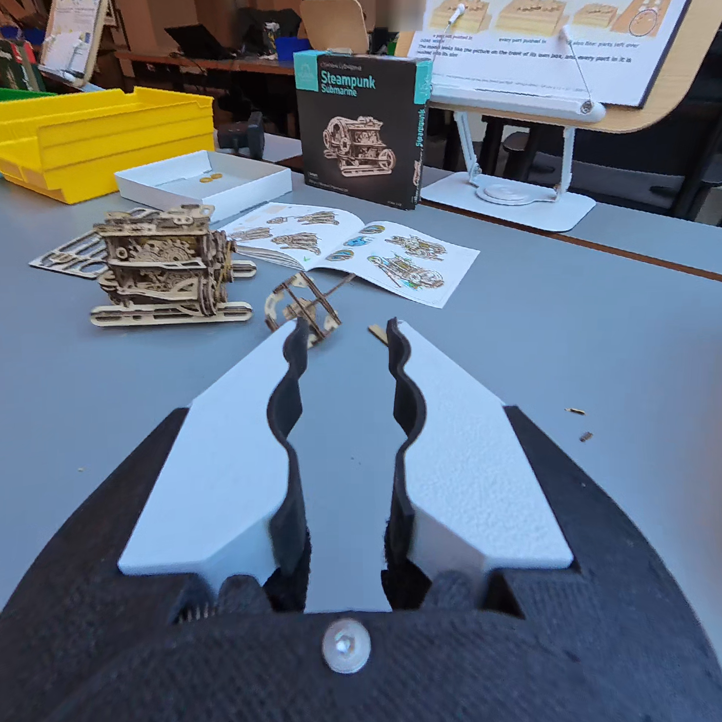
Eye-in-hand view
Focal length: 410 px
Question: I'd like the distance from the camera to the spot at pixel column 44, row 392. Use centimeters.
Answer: 29.2 centimeters.

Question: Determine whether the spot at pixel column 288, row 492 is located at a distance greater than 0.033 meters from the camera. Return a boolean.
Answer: True

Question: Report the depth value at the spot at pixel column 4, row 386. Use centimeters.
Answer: 29.5 centimeters.

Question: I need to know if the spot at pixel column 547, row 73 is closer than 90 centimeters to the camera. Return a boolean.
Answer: True

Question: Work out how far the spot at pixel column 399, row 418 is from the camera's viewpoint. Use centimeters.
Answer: 11.1 centimeters.

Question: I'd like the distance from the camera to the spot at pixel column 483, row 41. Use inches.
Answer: 19.1 inches.

